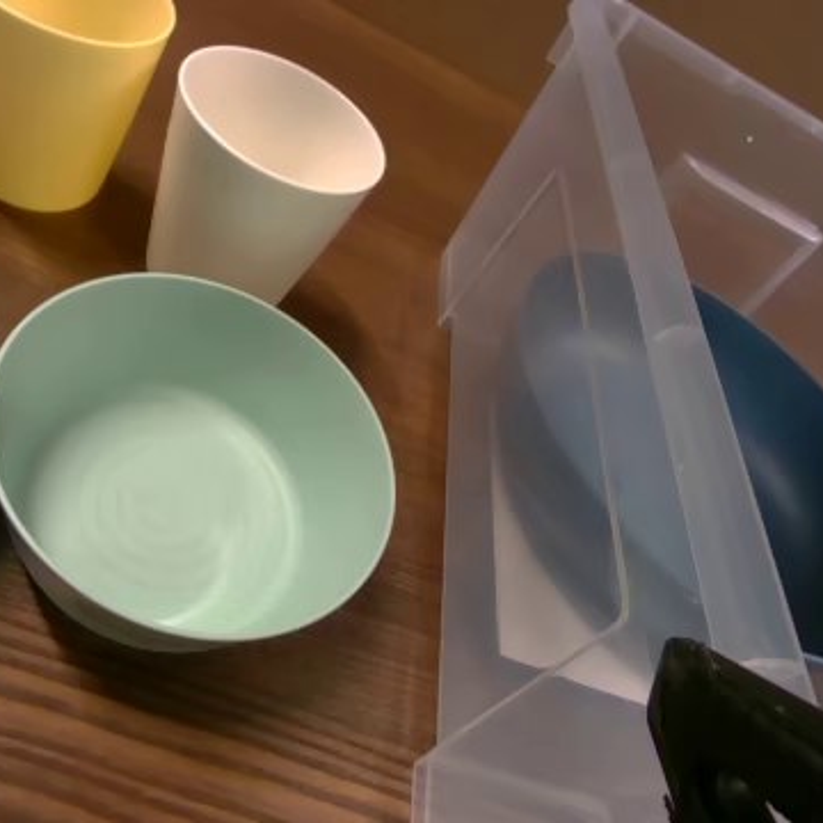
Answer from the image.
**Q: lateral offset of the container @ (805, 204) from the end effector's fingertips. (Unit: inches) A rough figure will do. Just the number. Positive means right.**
10

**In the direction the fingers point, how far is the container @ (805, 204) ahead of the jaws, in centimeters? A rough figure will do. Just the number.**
30

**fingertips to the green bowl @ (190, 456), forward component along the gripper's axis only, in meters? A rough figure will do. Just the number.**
0.15

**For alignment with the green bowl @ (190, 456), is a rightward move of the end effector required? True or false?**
False

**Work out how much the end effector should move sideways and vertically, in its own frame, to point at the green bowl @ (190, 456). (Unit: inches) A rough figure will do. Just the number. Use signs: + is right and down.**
[-2, 2]

